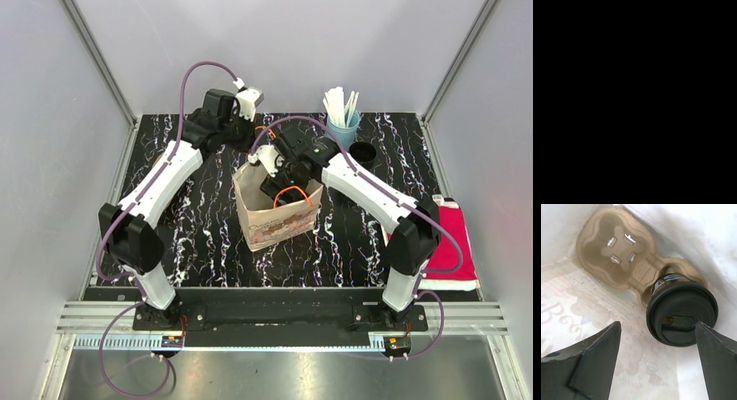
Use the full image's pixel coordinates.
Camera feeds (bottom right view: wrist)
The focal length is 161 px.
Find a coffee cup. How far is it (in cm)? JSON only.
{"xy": [682, 313], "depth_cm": 18.0}
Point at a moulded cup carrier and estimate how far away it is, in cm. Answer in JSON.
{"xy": [615, 257], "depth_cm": 24.4}
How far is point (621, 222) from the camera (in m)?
0.229
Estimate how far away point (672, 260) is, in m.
0.241
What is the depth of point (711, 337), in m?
0.104
